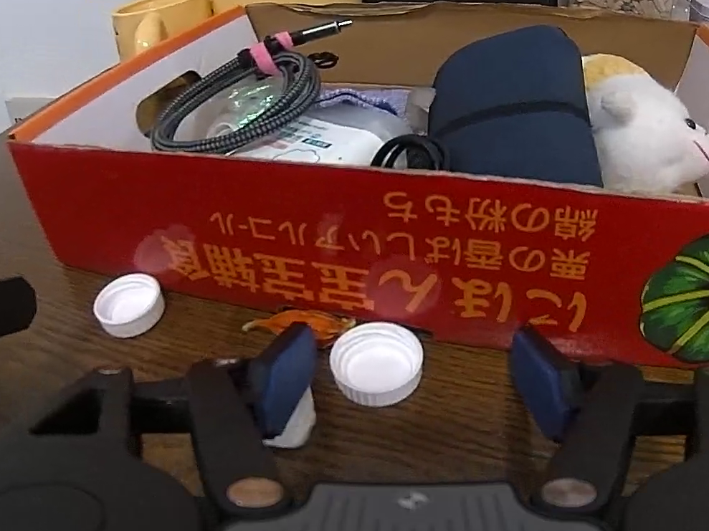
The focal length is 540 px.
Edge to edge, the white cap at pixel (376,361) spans 0.029 m.
